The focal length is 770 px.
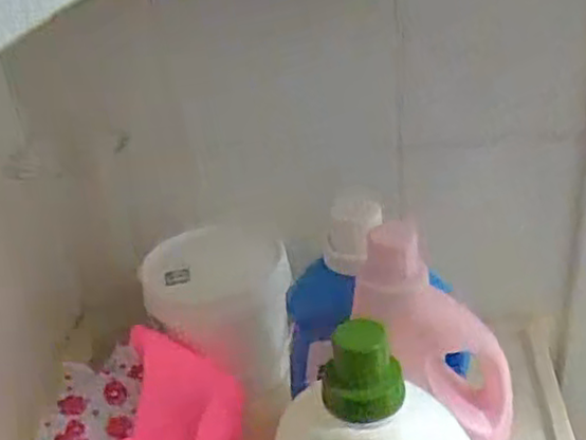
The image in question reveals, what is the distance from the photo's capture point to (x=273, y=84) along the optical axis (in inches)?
34.37

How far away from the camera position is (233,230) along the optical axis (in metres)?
0.927

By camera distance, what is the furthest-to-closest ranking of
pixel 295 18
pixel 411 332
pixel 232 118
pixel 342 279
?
pixel 232 118 > pixel 295 18 > pixel 342 279 > pixel 411 332

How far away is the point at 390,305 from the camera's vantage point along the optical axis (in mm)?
619

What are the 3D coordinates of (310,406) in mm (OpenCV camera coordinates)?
(13, 139, 560)

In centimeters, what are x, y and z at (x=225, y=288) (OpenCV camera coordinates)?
(-7.5, 7.7, 85.7)

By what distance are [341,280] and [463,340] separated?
126 millimetres

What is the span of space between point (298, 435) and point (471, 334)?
0.178 meters

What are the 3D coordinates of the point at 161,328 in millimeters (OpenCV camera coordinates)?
(-141, 117, 820)

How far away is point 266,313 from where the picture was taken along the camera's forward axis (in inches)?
33.37

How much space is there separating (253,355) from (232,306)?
60mm

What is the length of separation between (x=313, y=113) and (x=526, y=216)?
28.4 cm

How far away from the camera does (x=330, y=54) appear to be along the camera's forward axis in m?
0.860

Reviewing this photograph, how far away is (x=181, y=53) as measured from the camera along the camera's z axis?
805 millimetres

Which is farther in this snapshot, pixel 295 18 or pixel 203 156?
pixel 203 156

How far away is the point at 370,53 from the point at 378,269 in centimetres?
36.0

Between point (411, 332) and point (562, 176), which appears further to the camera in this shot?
point (562, 176)

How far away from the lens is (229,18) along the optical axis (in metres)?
0.790

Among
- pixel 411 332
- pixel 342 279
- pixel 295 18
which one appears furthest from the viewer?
pixel 295 18

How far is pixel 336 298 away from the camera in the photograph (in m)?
0.708

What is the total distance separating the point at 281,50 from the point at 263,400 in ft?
1.215

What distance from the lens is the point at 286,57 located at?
0.846m

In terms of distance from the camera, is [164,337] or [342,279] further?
[164,337]
